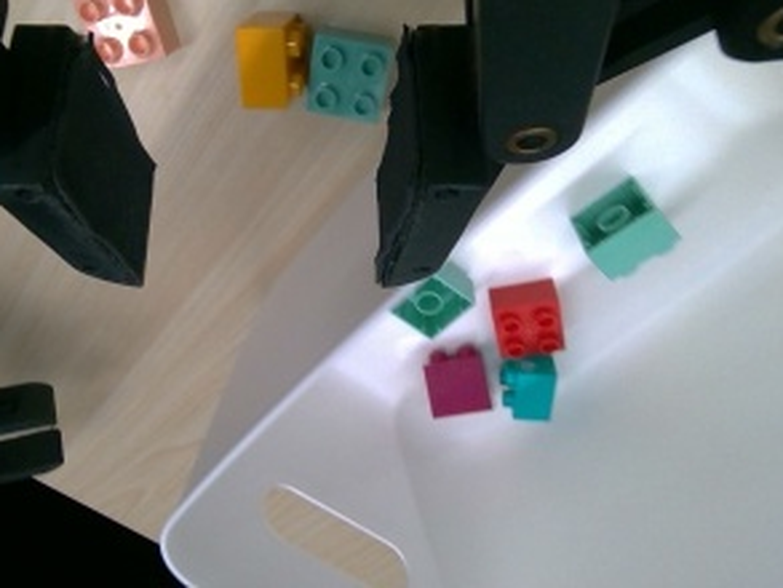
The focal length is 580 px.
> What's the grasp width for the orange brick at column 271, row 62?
2.5 centimetres
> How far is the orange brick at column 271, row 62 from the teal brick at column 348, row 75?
3.2 centimetres
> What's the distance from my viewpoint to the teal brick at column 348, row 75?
23.3 centimetres
